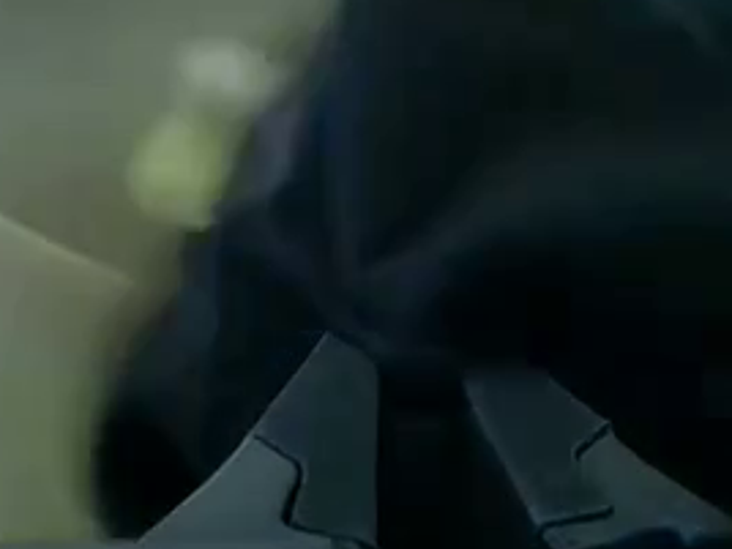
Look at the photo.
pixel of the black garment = x=610, y=187
